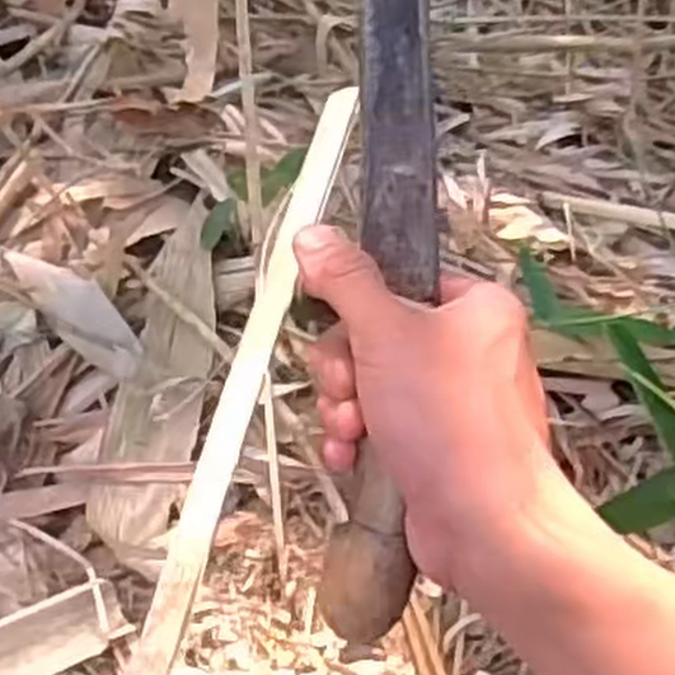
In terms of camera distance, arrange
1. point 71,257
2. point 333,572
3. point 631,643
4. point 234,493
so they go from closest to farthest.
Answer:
point 631,643 → point 333,572 → point 234,493 → point 71,257

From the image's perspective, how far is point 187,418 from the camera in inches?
30.17

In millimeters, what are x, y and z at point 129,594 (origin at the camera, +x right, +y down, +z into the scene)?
(-147, 181, 718)

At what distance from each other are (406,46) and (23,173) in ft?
1.804

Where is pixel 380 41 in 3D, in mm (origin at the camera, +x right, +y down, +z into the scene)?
(16, -114, 390)

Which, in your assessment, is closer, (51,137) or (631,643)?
(631,643)

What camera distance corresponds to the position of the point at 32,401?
0.799 meters

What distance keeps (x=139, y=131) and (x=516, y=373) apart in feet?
2.228

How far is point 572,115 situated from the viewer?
4.950 feet

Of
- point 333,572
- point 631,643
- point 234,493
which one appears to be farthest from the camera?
point 234,493

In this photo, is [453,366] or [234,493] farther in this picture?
[234,493]

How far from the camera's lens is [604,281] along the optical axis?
1010mm

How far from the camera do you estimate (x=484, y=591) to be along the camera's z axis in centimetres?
33.0

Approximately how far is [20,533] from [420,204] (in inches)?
19.02

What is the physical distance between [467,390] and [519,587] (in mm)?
63

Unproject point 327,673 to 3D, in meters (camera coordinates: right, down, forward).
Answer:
(-0.007, 0.222, 0.685)

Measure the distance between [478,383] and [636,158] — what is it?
4.271 ft

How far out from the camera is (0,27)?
1.011m

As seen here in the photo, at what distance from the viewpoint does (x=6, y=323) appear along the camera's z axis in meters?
0.778

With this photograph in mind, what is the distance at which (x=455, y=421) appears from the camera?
32.6cm

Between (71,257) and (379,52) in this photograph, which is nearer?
(379,52)

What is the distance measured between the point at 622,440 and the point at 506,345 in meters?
0.554

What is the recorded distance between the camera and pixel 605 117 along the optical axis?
149.9cm
